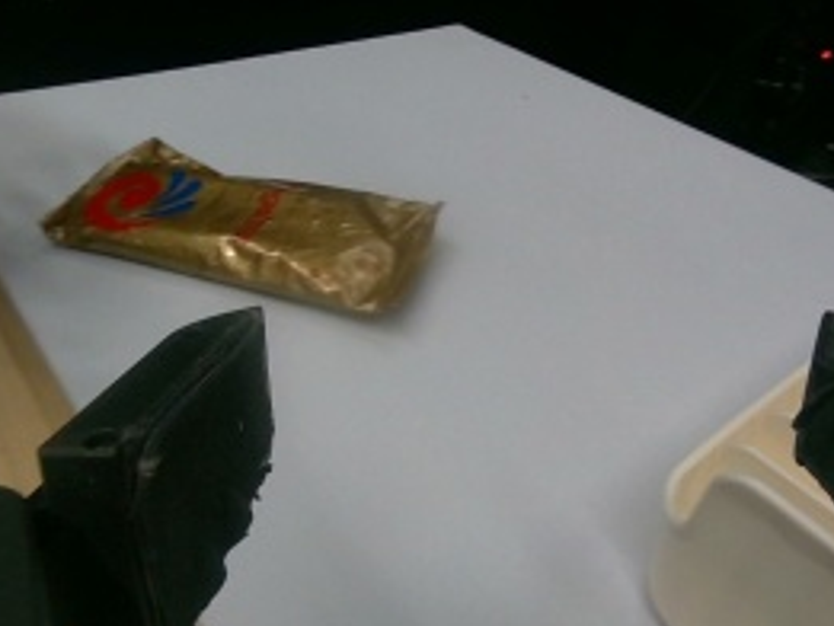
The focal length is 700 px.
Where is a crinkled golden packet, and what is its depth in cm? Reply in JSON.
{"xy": [305, 241], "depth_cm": 35.1}
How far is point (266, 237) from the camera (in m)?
0.350
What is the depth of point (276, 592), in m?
0.230
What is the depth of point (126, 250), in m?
0.360
